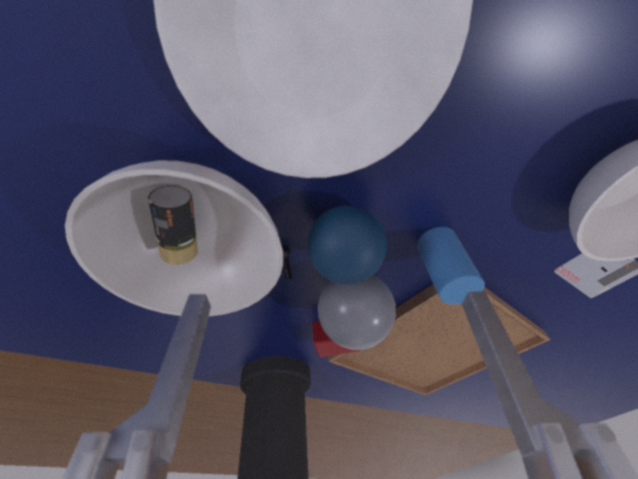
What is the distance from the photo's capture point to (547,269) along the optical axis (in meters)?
0.31

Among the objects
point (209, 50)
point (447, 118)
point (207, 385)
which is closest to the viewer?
point (209, 50)

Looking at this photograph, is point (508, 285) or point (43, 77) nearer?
point (43, 77)

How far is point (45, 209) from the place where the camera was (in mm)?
222

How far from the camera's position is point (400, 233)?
10.32 inches

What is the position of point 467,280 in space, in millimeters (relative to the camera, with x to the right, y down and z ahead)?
(105, 29, 223)

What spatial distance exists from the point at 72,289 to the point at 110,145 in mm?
161

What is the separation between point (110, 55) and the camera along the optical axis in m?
0.16

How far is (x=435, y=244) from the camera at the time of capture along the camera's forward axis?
0.25m

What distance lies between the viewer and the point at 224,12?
15.0cm

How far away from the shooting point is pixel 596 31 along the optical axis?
0.17m

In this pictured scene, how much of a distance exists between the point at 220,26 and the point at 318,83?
5.5 centimetres

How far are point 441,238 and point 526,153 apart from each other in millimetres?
82

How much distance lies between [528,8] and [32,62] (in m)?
0.26

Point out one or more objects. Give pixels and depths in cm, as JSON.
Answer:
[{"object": "plate", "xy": [313, 74], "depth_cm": 17.3}, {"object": "tray", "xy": [435, 343], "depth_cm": 38.6}, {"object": "ball", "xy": [357, 312], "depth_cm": 24.0}, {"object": "bolt", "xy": [286, 262], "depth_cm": 26.6}, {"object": "battery", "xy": [173, 224], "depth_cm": 19.9}, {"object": "cylinder", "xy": [449, 265], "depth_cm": 23.1}]

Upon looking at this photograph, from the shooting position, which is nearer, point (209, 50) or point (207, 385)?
point (209, 50)

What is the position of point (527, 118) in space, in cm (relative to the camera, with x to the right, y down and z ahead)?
(13.5, -7.8, 20.3)

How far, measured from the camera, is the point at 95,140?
0.19m
